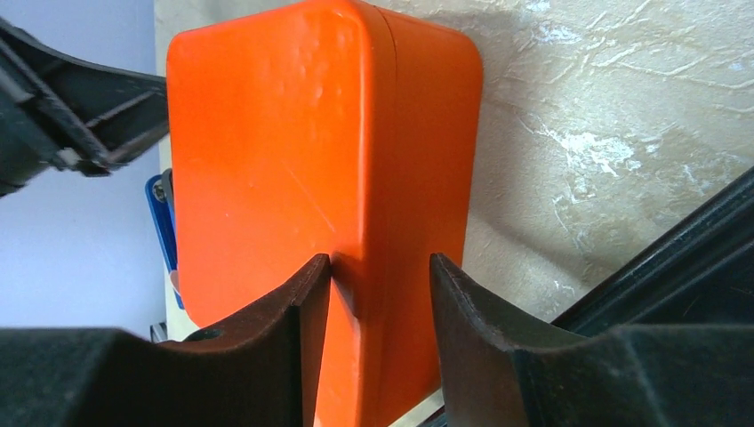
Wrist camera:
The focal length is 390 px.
<question>Relative to the hand, does the orange box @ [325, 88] fall on the left or right?</question>
<answer>left</answer>
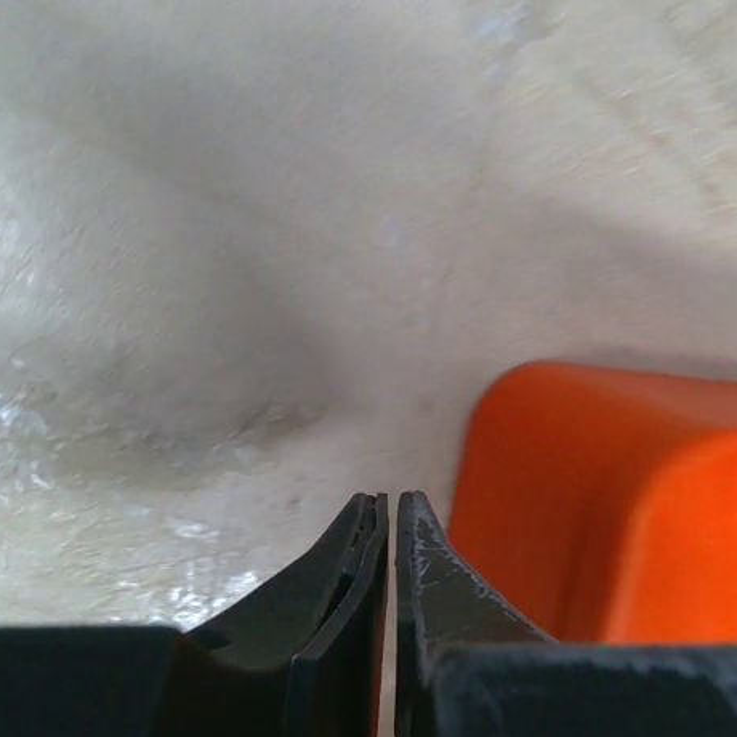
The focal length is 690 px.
<question>Relative to the hand, does the orange box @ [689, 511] fall on the left or right?</question>
<answer>right</answer>
